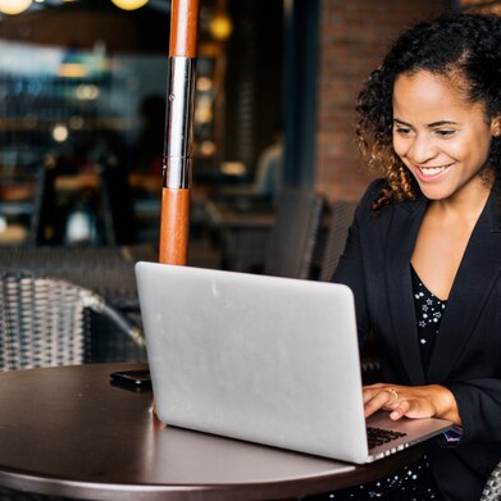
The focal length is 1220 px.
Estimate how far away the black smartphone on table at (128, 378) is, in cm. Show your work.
Edge pixels: (110, 378), (151, 379)
Real span ≈ 8.0 cm
Span in the image = √((151 - 110)² + (379 - 378)²) = 41 px
Depth = focal length × real span / span in the image = 1220 × 8.0 / 41 = 238.0 cm
